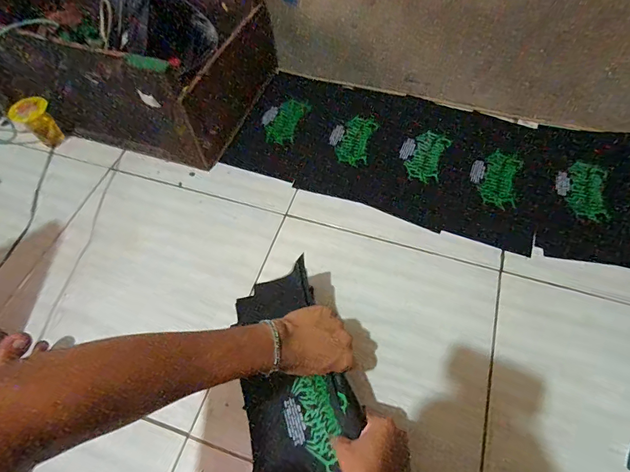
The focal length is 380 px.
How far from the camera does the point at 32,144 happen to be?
32.97 inches

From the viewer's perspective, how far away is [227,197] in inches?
30.14

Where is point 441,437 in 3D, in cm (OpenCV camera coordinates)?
(17.7, 28.3, 53.5)

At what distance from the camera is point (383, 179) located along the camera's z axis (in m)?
0.77

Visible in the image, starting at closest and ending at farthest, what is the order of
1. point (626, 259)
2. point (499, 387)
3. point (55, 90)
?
point (499, 387) → point (626, 259) → point (55, 90)

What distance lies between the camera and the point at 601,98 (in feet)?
2.50

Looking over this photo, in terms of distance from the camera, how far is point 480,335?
603 mm

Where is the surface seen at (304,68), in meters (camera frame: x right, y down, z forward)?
(-0.023, -0.383, 0.871)

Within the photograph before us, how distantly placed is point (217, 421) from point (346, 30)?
792mm

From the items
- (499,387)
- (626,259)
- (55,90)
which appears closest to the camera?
(499,387)

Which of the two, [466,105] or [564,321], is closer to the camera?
[564,321]

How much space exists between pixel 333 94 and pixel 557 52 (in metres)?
0.45

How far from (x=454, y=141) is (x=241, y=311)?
555 millimetres

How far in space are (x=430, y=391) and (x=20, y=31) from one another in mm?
913

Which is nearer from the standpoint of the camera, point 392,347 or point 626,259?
point 392,347

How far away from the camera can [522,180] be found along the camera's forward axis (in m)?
0.75

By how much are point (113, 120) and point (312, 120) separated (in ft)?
1.42

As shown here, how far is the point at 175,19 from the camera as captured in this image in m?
0.76

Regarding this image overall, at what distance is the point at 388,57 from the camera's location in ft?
2.77

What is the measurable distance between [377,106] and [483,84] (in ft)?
0.75

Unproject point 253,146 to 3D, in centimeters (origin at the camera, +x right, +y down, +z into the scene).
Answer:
(-13.1, -18.8, 80.4)

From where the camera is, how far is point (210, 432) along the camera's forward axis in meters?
0.55

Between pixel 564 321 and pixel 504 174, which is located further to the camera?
pixel 504 174
